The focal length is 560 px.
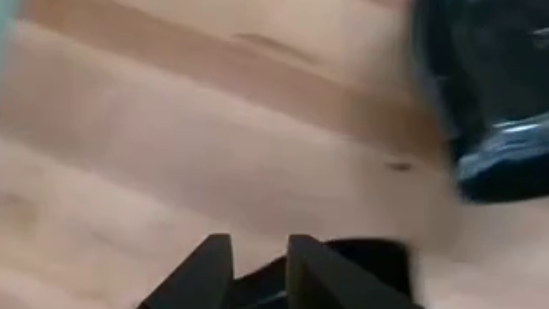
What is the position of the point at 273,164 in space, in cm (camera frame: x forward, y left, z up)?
(19.5, 0.1, -0.4)

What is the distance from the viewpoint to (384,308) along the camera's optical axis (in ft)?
0.247

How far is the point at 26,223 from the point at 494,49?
169 mm

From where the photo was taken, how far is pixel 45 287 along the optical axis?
199 mm

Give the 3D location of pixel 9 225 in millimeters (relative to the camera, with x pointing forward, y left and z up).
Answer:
(199, 98, -26)

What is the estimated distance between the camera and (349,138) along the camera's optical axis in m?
0.194

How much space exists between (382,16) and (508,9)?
0.122ft

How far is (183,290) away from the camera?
7.9 cm

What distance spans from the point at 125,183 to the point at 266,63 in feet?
0.215

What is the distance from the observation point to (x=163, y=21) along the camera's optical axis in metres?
0.194

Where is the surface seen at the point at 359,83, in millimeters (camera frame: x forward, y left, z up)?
(193, -28, 24)

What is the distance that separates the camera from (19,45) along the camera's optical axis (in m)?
0.196

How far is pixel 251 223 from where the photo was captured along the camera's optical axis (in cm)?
19.6

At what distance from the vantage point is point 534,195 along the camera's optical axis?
0.571ft

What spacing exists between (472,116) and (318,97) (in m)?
0.048

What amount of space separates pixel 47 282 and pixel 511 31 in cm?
17.8

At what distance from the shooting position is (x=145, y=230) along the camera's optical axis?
0.648ft

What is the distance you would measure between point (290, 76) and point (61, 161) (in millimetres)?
88
